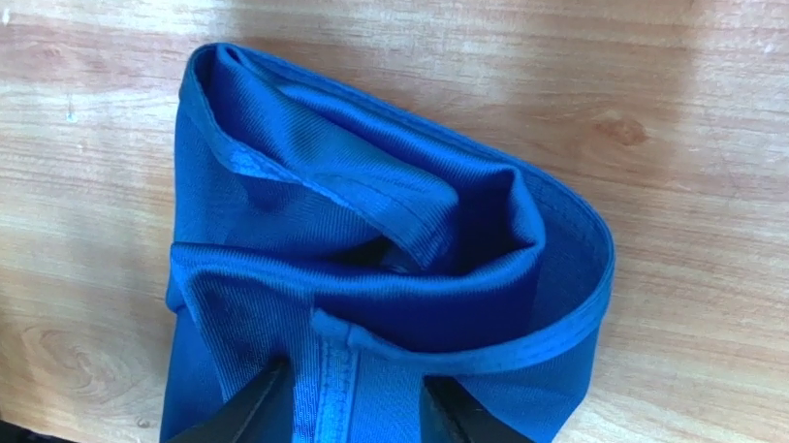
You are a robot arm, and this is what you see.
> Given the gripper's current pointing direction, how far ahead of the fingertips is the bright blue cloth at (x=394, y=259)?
~10 mm.
